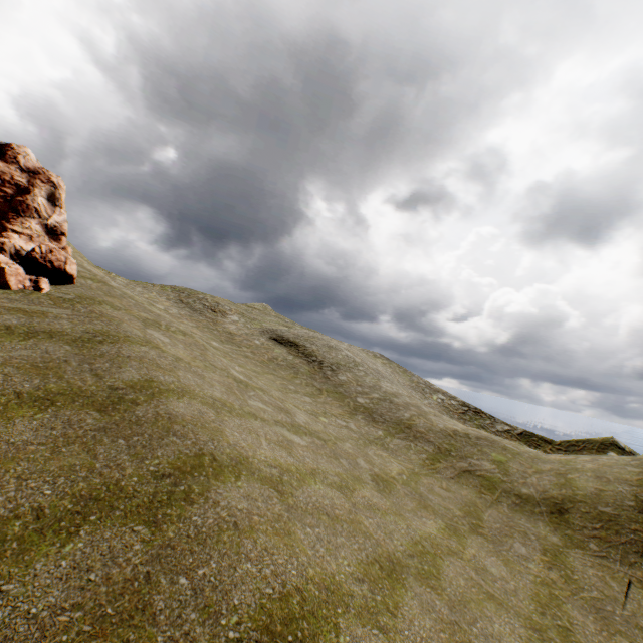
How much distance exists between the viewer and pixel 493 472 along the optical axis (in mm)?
18078

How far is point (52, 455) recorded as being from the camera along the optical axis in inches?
232

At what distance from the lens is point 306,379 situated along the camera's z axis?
26297 millimetres

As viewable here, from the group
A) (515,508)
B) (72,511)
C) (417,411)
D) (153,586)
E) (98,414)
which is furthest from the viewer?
(417,411)

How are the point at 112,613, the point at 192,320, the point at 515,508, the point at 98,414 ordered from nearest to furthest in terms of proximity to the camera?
the point at 112,613 → the point at 98,414 → the point at 515,508 → the point at 192,320

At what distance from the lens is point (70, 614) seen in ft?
13.1

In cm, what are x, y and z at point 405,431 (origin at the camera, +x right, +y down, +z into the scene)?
(556, 729, 2131)

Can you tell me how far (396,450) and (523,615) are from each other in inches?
399

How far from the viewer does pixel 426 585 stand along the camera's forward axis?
8023mm

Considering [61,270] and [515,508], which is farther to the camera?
[515,508]

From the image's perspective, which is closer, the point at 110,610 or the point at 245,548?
the point at 110,610

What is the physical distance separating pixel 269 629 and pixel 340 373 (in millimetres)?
24417

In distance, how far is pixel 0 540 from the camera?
445 centimetres

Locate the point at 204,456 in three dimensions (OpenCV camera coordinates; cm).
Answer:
(-257, 297, 706)

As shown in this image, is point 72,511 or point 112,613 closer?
point 112,613

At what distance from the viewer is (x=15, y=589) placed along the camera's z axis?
4.04 m

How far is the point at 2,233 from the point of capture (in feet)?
39.6

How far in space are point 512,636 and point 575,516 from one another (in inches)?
386

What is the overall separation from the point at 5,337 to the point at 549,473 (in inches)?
965

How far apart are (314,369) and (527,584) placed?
1994cm

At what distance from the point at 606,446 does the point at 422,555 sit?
38.0 m

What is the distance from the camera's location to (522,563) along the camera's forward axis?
459 inches

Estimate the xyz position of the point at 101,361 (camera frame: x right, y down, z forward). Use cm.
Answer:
(-615, 111, 900)
